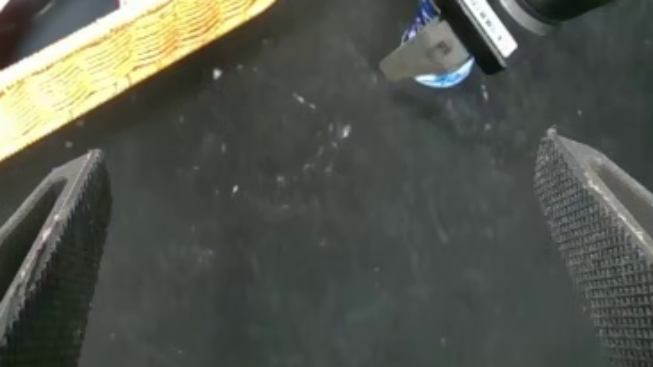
the depth at point column 305, row 15 in inches?
15.6
Point column 532, row 234 farther than point column 595, row 255 by in inches?
10.2
Calculate the distance from point column 305, row 15 to point column 188, row 56. Measure in inches.
3.4
distance point column 363, row 218 and point column 179, row 148
Measure in inches.
4.7
From the camera, how far is point column 66, row 146 in inches?
13.3
Range to point column 363, row 218 in inches?
13.7
